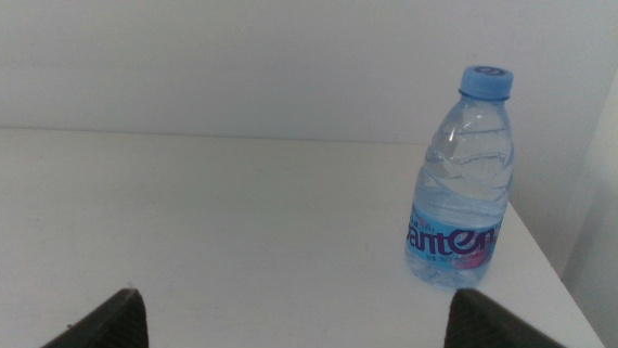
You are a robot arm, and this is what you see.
Question: After a 20 inches push forward along its pointing axis, is the end effector still shy of the bottle? Return a boolean.
Answer: false

Question: Checking alignment with the bottle: does the arm go left or right?
Answer: Relative to my fingers, the bottle is on my right.

